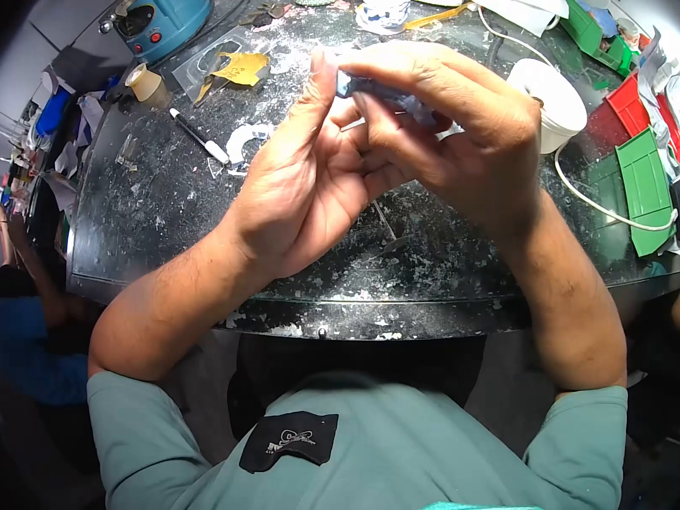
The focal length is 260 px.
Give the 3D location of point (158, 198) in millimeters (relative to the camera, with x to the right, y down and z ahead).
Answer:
(-208, -63, 240)

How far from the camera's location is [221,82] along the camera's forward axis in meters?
0.248

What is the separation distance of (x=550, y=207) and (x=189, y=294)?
252 millimetres

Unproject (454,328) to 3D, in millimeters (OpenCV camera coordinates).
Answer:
(97, 63, 202)

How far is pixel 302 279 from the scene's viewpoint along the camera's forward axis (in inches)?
8.52

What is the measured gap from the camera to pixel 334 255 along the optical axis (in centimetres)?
21.5

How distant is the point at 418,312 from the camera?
20.7 cm

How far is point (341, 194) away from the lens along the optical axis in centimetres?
16.5

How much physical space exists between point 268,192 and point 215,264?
62 millimetres

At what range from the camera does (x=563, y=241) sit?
13.0 cm

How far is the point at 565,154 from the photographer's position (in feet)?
0.669

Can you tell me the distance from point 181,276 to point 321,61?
153mm

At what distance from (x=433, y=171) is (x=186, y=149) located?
0.267 meters

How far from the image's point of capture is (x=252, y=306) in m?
0.221

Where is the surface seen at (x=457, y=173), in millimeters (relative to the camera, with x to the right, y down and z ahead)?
(56, -39, 111)

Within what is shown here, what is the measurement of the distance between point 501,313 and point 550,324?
0.168 ft

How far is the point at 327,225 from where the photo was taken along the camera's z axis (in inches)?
6.55
